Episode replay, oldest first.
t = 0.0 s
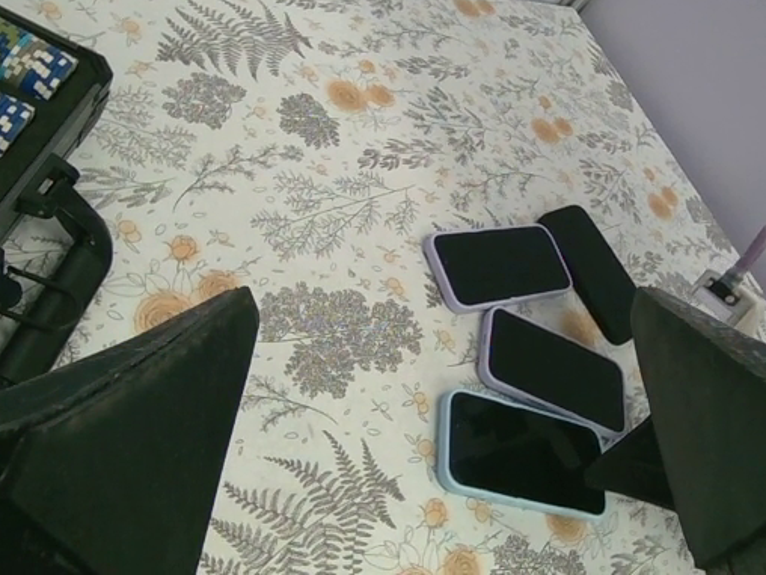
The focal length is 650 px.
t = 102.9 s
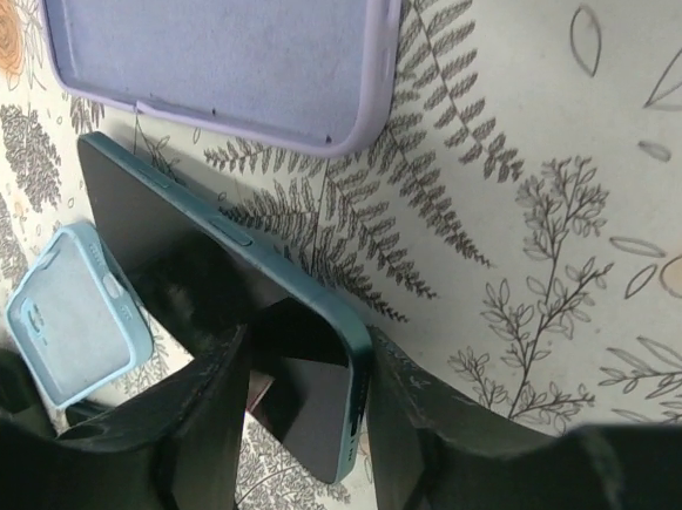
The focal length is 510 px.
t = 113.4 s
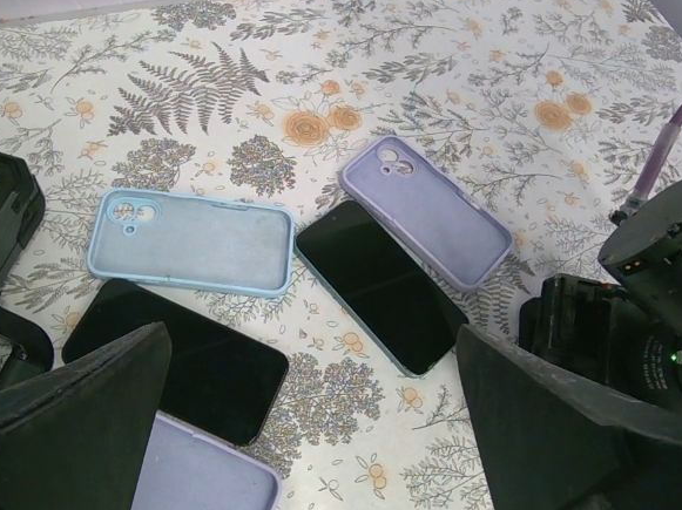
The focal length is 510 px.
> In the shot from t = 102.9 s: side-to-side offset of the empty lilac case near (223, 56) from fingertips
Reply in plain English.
Probably 1.0 inches to the left.
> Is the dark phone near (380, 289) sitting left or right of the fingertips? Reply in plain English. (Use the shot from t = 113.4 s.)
Should be right.
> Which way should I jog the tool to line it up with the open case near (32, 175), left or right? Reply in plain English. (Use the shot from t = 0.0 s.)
It's left for the open case near (32, 175).
